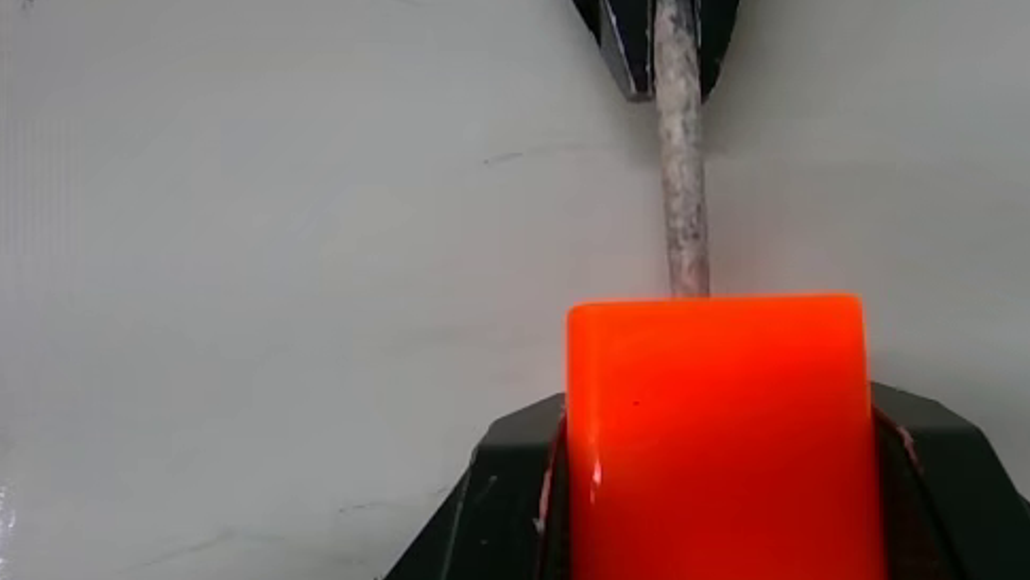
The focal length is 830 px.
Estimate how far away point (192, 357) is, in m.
0.10
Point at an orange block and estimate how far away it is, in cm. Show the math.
Pixel: (721, 432)
Opposite edges: (570, 460), (873, 451)
Apparent size = sqrt((873 - 570)^2 + (460 - 451)^2) = 303 px
True size ≈ 2.8 cm
Distance = focal length * true size / apparent size = 830 * 2.8 / 303 = 7.7 cm
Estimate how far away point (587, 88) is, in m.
0.11
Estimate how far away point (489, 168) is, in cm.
10.8
